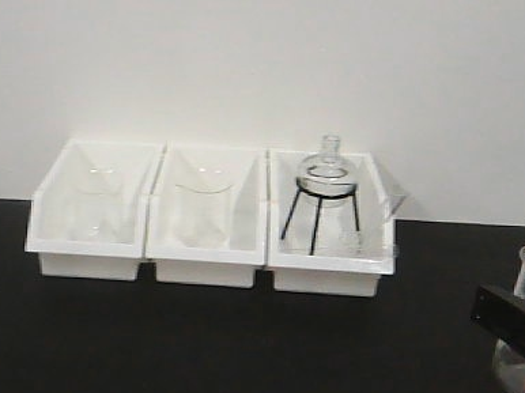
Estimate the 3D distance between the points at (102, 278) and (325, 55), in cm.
44.8
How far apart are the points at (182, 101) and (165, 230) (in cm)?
23.7
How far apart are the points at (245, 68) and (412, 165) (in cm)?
29.9
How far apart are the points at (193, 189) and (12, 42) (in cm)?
35.7
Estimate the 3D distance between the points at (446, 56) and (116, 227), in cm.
54.3
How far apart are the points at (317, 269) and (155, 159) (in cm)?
32.6
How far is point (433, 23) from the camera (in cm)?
94.0
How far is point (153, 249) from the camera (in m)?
0.872
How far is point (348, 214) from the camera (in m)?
1.042
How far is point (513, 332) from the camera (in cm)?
33.8
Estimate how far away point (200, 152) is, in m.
1.041
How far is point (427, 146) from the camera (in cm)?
101.3
